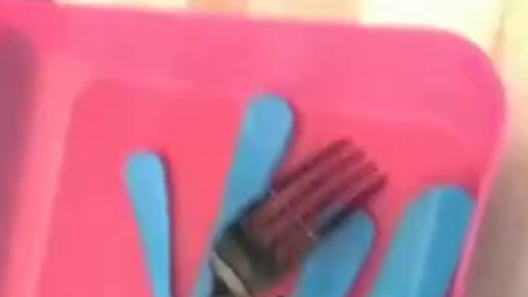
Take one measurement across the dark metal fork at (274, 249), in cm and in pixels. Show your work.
True size ≈ 2.5 cm
Edges: (241, 213), (292, 269)
Size in the image = sqrt((292 - 241)^2 + (269 - 213)^2) = 76 px
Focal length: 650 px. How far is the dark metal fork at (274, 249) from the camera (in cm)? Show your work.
Distance from the camera = focal length * true size / size in the image = 650 * 2.5 / 76 = 21.4 cm
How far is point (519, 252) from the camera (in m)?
0.195
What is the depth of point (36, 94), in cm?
27.1
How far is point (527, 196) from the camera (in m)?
0.194
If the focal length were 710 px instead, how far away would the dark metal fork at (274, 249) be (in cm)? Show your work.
Distance from the camera = focal length * true size / size in the image = 710 * 2.5 / 76 = 23.4 cm
